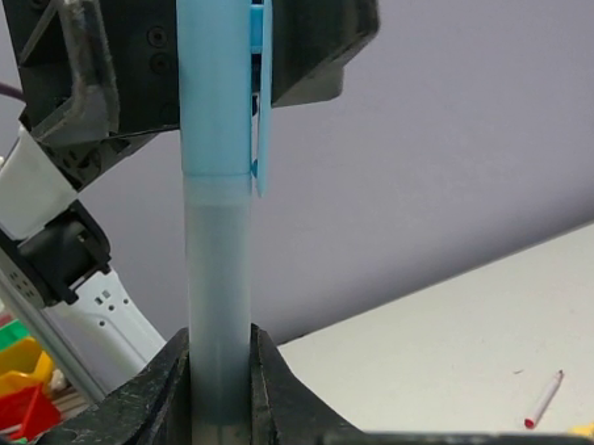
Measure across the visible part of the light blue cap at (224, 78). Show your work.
True size ≈ 1.9 cm
Edges: (180, 78), (271, 78)
Size in pixels = 271 − 180 = 91 px
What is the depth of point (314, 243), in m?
0.820
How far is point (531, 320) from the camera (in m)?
0.680
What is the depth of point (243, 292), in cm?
11.6
